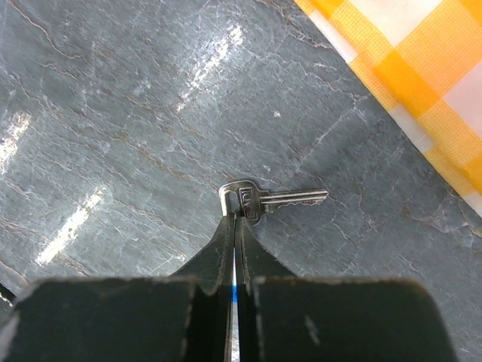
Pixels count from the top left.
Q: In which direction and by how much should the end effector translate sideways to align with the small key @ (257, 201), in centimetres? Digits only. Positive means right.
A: +1.1
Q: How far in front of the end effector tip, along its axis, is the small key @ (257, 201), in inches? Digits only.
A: 0.3
